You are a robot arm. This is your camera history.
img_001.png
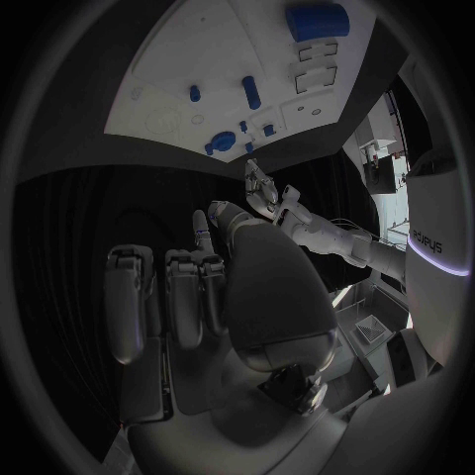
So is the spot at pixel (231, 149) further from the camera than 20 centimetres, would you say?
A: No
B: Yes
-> B: Yes
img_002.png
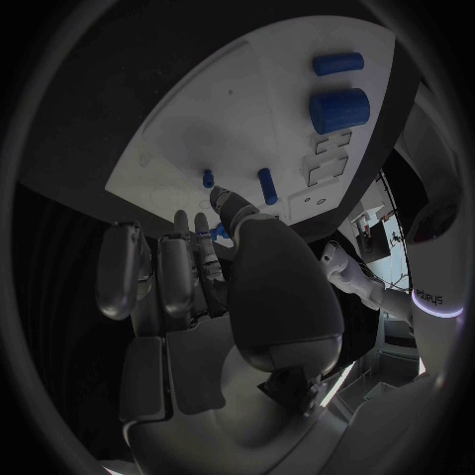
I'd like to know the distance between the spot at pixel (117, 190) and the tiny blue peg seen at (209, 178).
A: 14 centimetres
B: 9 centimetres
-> A: 14 centimetres
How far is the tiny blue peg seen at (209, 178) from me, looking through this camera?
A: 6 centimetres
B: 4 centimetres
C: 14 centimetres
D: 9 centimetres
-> C: 14 centimetres
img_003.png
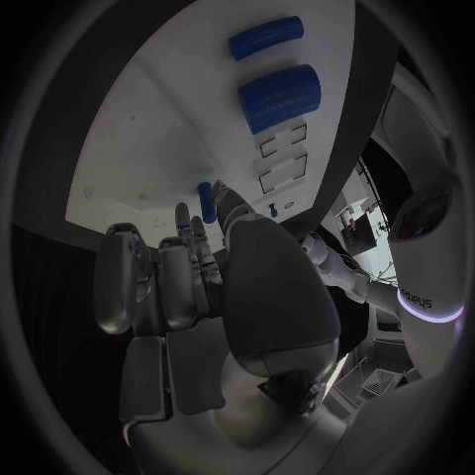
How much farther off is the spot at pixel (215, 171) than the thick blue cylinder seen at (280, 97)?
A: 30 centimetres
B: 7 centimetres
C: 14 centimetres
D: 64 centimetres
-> B: 7 centimetres
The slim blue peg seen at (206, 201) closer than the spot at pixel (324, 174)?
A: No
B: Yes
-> B: Yes
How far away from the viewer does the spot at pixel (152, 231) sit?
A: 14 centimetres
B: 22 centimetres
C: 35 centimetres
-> B: 22 centimetres
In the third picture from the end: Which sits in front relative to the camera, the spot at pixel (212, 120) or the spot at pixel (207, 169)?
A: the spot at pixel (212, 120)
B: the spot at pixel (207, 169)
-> A: the spot at pixel (212, 120)
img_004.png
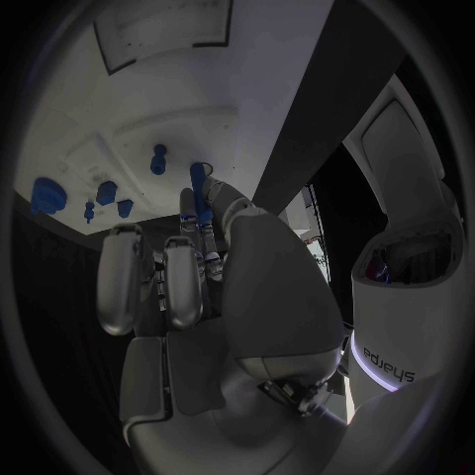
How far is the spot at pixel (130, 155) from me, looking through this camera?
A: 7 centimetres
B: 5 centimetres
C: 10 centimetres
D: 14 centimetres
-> C: 10 centimetres
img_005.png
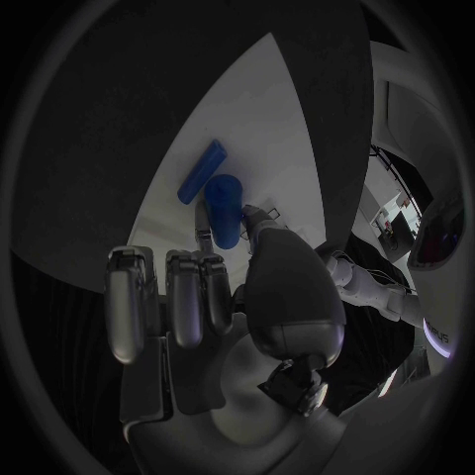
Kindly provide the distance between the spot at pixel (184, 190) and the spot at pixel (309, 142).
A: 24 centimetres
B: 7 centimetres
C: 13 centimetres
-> C: 13 centimetres
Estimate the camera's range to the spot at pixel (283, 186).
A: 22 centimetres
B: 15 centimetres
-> B: 15 centimetres
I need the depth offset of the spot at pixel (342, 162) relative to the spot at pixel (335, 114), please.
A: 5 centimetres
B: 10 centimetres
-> A: 5 centimetres
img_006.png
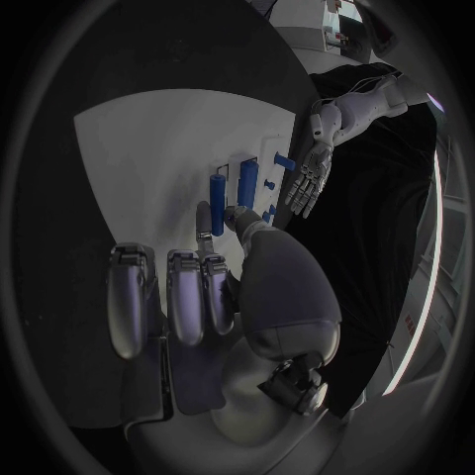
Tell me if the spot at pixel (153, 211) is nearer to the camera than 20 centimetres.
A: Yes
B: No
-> A: Yes
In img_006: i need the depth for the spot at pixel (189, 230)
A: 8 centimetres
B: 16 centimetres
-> B: 16 centimetres
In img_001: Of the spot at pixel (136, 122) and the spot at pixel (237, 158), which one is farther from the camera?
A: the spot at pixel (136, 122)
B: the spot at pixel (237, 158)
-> B: the spot at pixel (237, 158)
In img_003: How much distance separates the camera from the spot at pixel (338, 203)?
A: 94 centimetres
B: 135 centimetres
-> B: 135 centimetres
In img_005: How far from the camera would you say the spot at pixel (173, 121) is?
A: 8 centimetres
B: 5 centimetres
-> A: 8 centimetres
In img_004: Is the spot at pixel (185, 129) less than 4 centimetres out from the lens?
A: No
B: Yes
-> A: No
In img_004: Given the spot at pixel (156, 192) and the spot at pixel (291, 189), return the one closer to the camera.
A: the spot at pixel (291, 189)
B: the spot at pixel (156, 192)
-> B: the spot at pixel (156, 192)
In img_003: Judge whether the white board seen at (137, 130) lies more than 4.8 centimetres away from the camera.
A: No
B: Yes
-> B: Yes
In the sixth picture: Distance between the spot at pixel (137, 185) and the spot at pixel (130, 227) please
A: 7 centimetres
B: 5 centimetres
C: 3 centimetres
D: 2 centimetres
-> C: 3 centimetres
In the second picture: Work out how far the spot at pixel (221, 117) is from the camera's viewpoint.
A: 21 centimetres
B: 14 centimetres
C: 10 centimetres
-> C: 10 centimetres
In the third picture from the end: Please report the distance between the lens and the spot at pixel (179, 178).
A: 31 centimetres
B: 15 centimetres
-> B: 15 centimetres
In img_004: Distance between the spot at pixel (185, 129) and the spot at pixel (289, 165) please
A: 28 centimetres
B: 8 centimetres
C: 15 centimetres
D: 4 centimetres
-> C: 15 centimetres
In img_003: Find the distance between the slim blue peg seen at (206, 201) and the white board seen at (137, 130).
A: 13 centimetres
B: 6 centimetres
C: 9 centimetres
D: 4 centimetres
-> C: 9 centimetres
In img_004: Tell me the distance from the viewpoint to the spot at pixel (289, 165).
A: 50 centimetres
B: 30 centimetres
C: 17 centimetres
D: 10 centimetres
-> C: 17 centimetres
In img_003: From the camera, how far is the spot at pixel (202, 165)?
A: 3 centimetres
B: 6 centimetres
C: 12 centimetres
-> C: 12 centimetres
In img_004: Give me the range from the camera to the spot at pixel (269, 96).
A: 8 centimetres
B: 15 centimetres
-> A: 8 centimetres
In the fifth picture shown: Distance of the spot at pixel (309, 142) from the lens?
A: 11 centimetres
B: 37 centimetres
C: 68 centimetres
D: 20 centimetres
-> A: 11 centimetres
